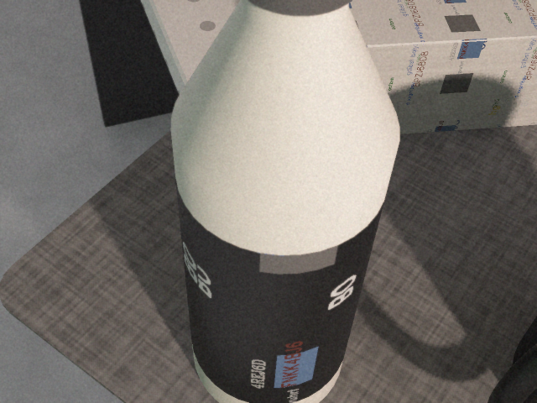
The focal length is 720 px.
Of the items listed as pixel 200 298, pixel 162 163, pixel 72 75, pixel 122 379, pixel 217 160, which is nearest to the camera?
pixel 217 160

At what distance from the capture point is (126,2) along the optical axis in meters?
1.061

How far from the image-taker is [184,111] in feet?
0.642

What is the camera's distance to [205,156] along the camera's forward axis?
0.188 meters

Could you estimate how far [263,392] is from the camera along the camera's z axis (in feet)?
0.896

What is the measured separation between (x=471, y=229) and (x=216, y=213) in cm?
20.1

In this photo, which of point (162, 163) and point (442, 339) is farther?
point (162, 163)

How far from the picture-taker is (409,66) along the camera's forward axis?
1.179 feet

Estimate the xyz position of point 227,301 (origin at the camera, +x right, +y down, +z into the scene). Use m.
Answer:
(-0.013, 0.032, 0.229)

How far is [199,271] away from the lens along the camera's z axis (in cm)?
22.9

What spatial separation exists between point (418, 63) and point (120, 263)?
17.6 centimetres

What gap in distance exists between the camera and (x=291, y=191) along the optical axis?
18.3 centimetres

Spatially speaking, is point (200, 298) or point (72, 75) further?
point (72, 75)

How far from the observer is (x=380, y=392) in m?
0.303

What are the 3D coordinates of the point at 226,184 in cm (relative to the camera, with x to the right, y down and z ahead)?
(-1.1, -0.4, 18.6)

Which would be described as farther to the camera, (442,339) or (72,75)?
(72,75)

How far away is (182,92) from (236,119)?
0.032m

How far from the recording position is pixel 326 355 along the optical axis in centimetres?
26.3

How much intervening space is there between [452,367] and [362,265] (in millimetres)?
109

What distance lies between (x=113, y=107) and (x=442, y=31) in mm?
921

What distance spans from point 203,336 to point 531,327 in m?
0.138

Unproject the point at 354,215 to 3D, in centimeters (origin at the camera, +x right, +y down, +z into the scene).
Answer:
(2.4, 0.4, 19.7)

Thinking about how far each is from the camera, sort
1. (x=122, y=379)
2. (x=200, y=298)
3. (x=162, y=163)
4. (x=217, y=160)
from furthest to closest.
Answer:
(x=162, y=163)
(x=122, y=379)
(x=200, y=298)
(x=217, y=160)
